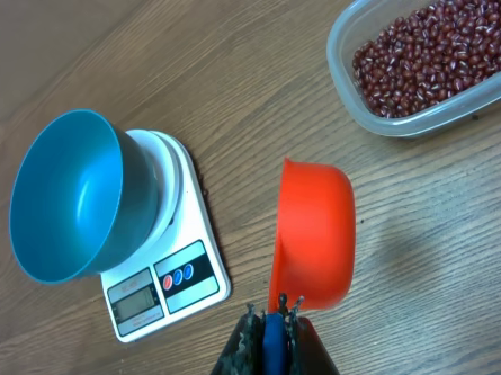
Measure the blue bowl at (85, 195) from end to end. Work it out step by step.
Real span ≈ 16.6 cm
Endpoints: (28, 274), (129, 136)
Span in pixels = sqrt((129 - 28)^2 + (274 - 136)^2) = 171 px
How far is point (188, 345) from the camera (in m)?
0.372
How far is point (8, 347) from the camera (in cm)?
50.1
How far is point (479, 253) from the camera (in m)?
0.273
